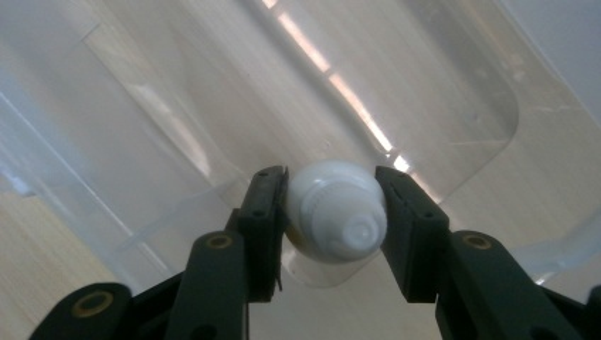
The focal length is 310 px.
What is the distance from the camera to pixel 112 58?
0.18 metres

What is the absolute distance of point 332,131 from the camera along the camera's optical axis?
18.8cm

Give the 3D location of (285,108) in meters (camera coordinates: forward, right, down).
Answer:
(0.186, -0.009, -0.037)

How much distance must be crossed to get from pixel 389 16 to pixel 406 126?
67 millimetres

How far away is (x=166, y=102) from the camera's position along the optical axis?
185mm

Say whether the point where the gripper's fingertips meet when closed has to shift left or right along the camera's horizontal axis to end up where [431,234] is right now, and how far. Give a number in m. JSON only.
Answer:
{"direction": "right", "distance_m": 0.022}

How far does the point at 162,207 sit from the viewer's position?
190 mm

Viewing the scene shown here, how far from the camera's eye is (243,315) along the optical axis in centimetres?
5.1

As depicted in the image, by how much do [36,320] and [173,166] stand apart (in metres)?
0.13

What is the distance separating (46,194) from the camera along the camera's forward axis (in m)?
0.19

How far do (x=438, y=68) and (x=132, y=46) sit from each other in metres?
0.18

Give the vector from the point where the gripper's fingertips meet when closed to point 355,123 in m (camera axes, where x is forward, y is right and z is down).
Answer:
(0.076, 0.025, -0.034)

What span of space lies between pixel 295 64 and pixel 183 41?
0.07 m

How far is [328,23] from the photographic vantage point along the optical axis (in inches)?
7.18

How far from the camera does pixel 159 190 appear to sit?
0.19 meters

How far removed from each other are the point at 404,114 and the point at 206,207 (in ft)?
0.44

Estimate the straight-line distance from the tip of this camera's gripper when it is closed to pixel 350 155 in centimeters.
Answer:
8.2

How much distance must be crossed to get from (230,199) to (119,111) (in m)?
0.09

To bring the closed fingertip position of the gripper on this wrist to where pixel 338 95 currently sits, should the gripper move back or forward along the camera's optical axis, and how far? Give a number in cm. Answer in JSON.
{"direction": "forward", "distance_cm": 7.4}

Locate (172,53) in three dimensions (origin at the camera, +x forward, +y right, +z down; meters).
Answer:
(0.182, -0.076, -0.069)

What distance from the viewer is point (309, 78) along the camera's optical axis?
0.18m

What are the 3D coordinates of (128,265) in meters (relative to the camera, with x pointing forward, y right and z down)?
(0.193, -0.108, 0.060)
